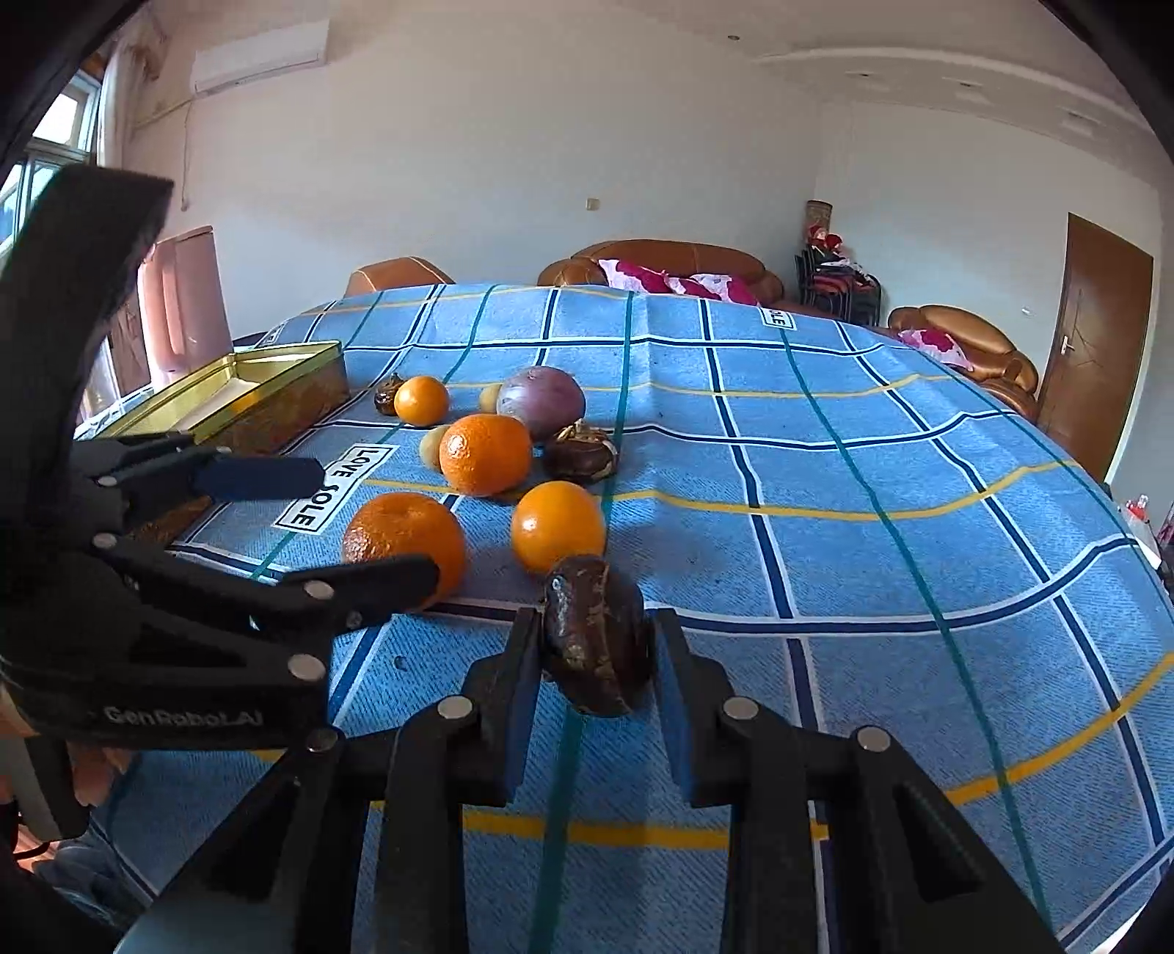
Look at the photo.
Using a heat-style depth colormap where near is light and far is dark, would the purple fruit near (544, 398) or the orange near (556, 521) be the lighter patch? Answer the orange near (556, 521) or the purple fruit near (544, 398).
The orange
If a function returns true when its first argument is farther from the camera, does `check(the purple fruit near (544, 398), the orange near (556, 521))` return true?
Yes
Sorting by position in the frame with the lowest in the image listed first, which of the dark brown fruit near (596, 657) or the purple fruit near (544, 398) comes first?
The dark brown fruit
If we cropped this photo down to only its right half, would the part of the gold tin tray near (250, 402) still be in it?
No
